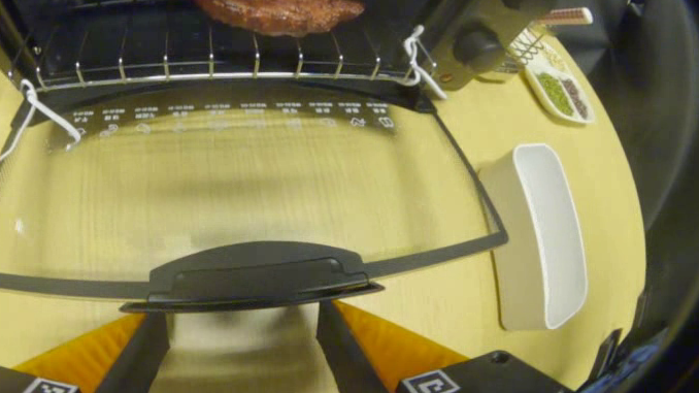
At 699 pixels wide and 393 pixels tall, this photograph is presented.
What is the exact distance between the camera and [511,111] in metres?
0.311

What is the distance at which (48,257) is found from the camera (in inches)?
4.78

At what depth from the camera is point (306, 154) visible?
0.202 metres

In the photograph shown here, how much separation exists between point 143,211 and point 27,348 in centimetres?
12.6

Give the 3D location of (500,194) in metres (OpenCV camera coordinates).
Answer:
(0.115, 0.002, 0.229)

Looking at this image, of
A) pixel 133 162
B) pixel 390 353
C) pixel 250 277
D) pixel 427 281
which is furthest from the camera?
pixel 427 281

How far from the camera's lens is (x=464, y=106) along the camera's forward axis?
27.9 centimetres

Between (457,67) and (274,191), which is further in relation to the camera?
(457,67)

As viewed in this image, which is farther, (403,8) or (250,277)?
(403,8)

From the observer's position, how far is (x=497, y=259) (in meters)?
0.231

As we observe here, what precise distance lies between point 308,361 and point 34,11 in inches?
10.74

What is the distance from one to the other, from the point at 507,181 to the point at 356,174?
114mm

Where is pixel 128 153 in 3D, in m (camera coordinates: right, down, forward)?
(-0.127, -0.027, 0.159)

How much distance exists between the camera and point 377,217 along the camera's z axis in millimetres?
206

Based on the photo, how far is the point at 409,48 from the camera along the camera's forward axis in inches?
7.12

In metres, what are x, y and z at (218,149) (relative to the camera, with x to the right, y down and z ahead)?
(-0.077, -0.032, 0.182)

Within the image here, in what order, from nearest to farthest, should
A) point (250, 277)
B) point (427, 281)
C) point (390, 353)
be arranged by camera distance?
point (390, 353) → point (250, 277) → point (427, 281)

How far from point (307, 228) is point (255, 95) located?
4.11 inches

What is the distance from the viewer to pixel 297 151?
0.201 metres

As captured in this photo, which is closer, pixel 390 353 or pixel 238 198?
pixel 390 353

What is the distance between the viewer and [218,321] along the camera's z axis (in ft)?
0.505

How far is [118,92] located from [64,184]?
7.2 centimetres

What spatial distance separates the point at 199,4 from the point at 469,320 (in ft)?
0.944
